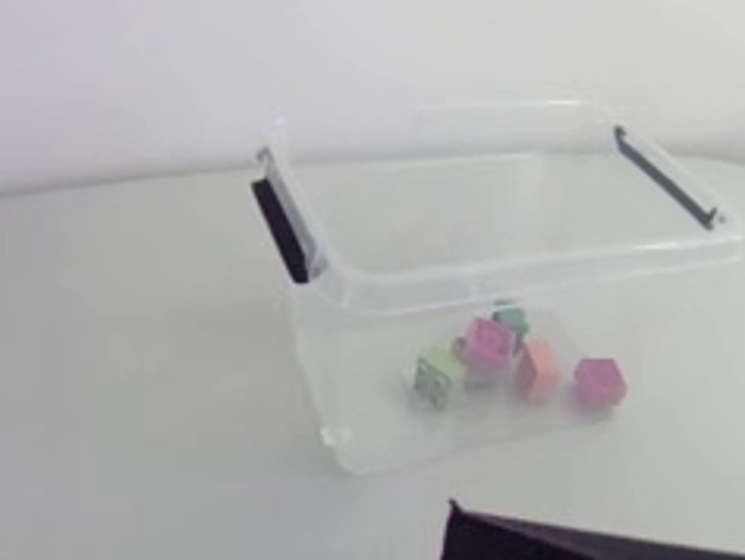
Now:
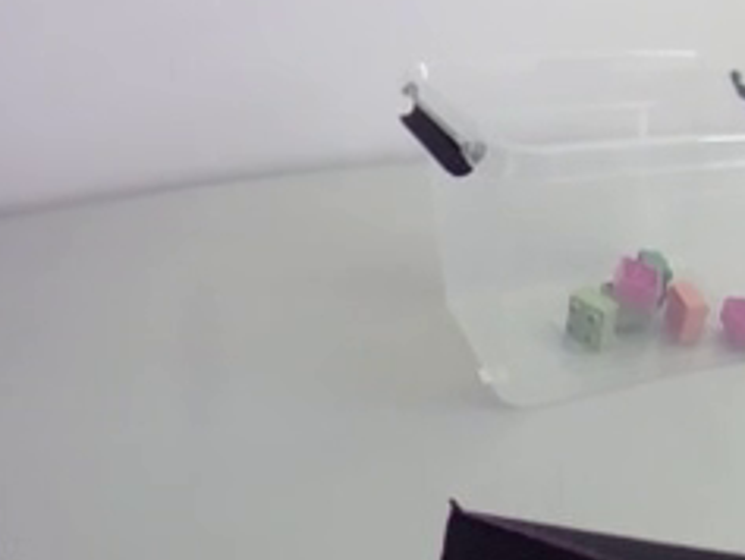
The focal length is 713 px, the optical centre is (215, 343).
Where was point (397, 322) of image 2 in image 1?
[247, 368]
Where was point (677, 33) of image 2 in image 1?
[567, 40]
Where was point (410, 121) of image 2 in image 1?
[259, 190]
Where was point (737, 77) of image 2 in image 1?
[620, 133]
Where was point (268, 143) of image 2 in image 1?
[130, 144]
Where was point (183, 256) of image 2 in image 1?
[40, 278]
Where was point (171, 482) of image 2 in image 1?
[27, 548]
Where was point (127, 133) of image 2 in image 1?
out of view
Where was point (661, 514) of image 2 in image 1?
out of view
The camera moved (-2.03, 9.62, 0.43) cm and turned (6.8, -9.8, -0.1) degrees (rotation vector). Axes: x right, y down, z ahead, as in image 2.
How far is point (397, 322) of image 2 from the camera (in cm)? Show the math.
In image 1: (247, 368)
Lens distortion: small
Corrected for the turn = (247, 368) rotated by (-6.8, 9.8, 0.1) degrees = (372, 455)
Shift in y = 455 - 322 = 133 px
Pixels from centre = 455 - 343 = 112 px
Depth = (focal length * move down - pixels from centre * move ahead) / shift = (713 * 9.62 - 112 * 0.43) / 133 = (6859.06 - 48.16) / 133 = 6810.9 / 133 = 51.2 cm
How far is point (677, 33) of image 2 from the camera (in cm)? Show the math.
In image 1: (567, 40)
Lens distortion: too large to triangulate
Depth by eye ≈ 64.4 cm
